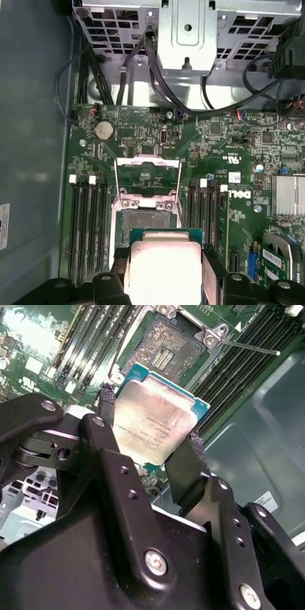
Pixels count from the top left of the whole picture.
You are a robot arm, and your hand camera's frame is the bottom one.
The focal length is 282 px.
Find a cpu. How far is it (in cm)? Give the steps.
Position in the image: (158, 419)
Edge pixels: (115, 399), (183, 439)
Span in the image = √((183 − 115)² + (439 − 399)²) = 79 px
True span ≈ 4.2 cm
Depth = focal length × true span / span in the image = 282 × 4.2 / 79 = 15.0 cm
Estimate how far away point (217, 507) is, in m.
0.099
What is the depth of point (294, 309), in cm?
20.4
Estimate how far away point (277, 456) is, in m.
0.205
